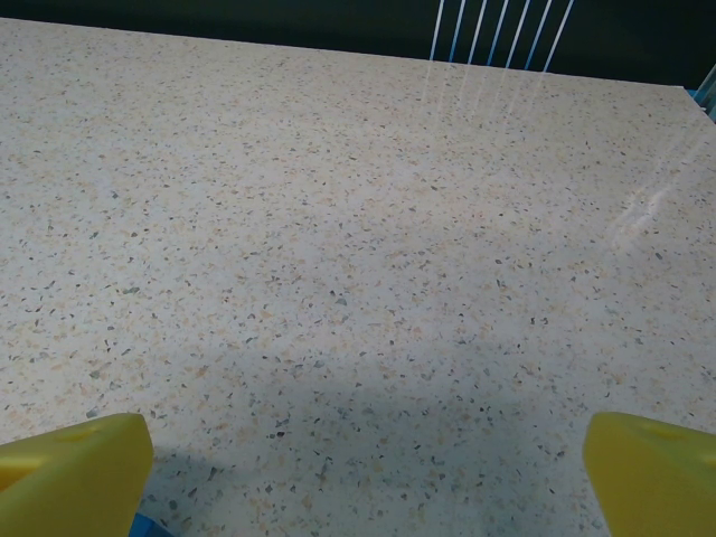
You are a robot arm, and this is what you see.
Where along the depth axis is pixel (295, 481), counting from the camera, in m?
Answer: 0.161
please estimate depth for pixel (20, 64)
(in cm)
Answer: 33.8
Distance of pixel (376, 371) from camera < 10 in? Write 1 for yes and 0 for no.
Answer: 1
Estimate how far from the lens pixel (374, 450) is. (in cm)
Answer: 17.0
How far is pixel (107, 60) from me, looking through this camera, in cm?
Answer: 35.3
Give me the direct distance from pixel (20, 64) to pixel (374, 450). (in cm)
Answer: 39.3
